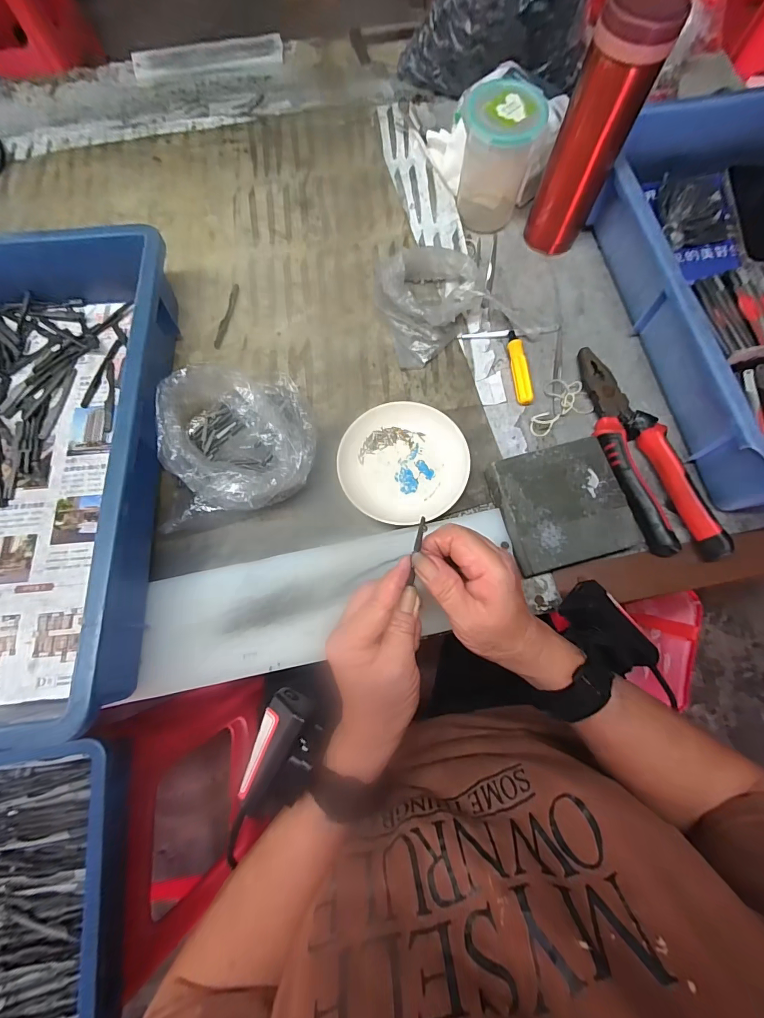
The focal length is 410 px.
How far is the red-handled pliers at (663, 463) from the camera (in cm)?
37.7
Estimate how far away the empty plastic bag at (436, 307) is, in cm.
42.2
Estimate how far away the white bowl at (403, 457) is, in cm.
38.1
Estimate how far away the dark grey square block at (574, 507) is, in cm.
35.9
